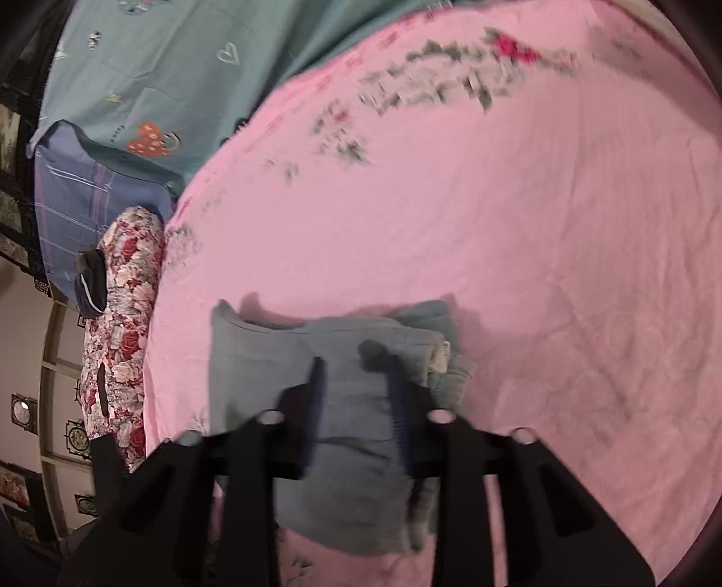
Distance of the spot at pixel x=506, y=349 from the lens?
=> 138mm
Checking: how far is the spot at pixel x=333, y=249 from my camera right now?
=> 248mm
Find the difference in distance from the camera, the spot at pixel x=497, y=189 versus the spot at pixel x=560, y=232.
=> 35mm
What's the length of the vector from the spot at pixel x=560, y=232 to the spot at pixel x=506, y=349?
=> 81mm
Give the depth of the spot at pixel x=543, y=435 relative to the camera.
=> 107mm
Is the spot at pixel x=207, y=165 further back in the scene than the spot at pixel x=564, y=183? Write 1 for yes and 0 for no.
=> 1
